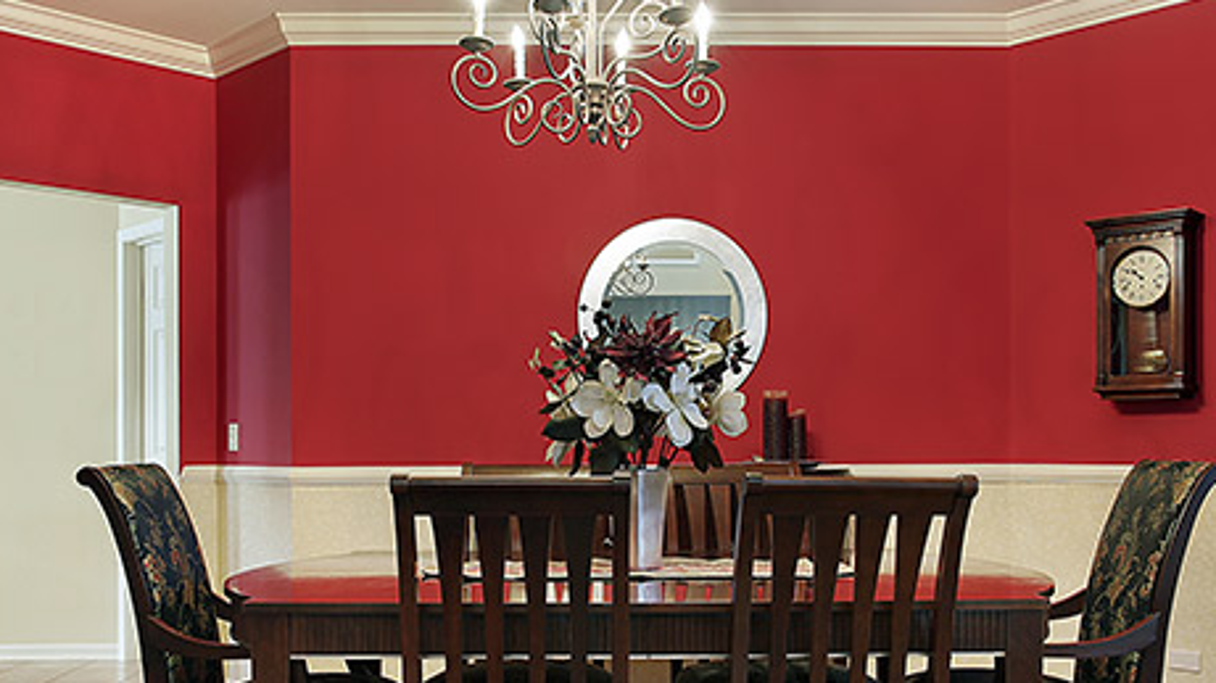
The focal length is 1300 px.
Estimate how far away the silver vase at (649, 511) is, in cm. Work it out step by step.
Edge pixels: (650, 465), (650, 570)
Actual size ≈ 24.1 cm
Apparent size = 570 - 465 = 105 px
Distance from the camera = focal length * actual size / apparent size = 1300 * 24.1 / 105 = 298.4 cm
